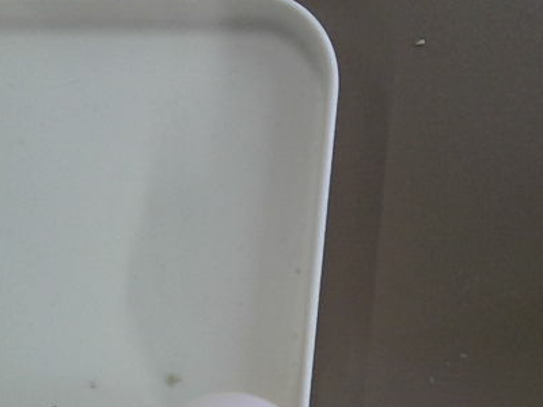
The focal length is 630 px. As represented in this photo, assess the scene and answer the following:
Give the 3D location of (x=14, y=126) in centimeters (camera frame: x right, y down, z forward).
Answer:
(-11.0, -3.3, 27.0)

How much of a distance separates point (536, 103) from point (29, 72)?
0.20 meters

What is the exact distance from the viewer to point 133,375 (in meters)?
0.25

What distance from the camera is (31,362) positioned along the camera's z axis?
263 millimetres

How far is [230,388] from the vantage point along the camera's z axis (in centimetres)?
23.6

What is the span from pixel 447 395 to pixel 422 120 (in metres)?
0.10

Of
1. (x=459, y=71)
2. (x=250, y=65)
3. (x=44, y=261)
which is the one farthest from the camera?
(x=44, y=261)

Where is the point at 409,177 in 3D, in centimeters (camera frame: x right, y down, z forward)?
(4.9, -0.9, 22.1)

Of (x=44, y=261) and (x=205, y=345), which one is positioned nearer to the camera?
(x=205, y=345)

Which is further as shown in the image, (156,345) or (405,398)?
(156,345)

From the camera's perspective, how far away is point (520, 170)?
21.0 cm

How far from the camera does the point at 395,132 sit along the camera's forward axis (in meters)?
0.22

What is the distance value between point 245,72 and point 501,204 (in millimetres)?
104

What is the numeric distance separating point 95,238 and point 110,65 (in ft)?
0.23

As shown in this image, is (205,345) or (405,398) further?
(205,345)

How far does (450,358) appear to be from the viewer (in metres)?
0.21

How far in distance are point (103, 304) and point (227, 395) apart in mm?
64

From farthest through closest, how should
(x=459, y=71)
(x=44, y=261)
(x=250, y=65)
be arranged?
(x=44, y=261), (x=250, y=65), (x=459, y=71)

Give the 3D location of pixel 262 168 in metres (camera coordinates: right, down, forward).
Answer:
(-0.003, -0.013, 0.235)

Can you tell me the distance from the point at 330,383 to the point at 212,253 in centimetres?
6.6

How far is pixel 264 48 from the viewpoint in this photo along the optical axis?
0.24 meters

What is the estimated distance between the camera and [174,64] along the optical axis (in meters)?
0.25

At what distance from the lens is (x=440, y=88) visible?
8.63 inches
